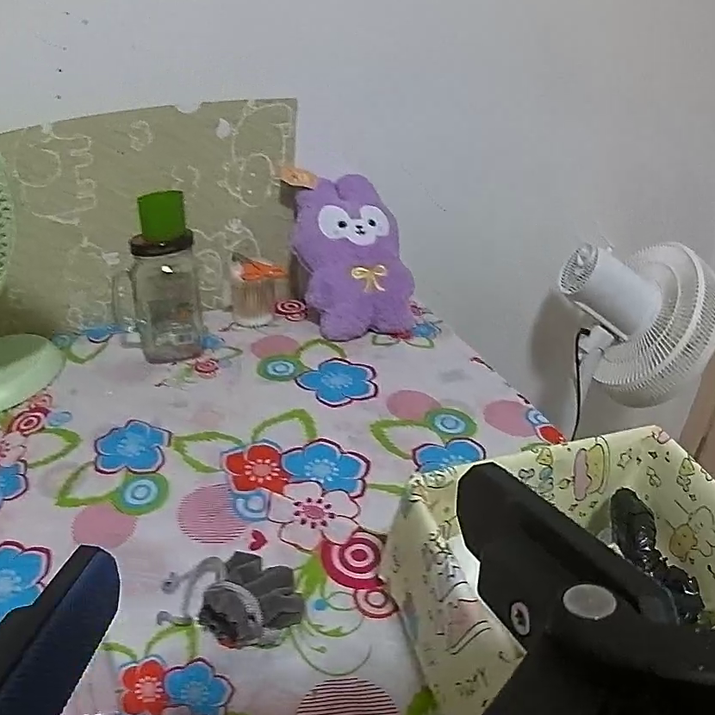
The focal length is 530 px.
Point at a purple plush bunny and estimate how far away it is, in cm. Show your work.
Position in the image: (361, 285)
Opposite edges: (309, 270), (398, 245)
Apparent span = sqrt((398 - 309)^2 + (270 - 245)^2) = 92 px
True span ≈ 11.5 cm
Distance from the camera = focal length * true span / apparent span = 530 * 11.5 / 92 = 66.2 cm
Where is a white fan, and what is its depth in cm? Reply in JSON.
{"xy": [657, 305], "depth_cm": 71.4}
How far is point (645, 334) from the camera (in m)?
0.724
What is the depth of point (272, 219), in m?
0.680
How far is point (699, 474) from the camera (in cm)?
27.7
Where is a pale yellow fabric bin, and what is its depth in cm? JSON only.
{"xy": [466, 650], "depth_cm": 20.2}
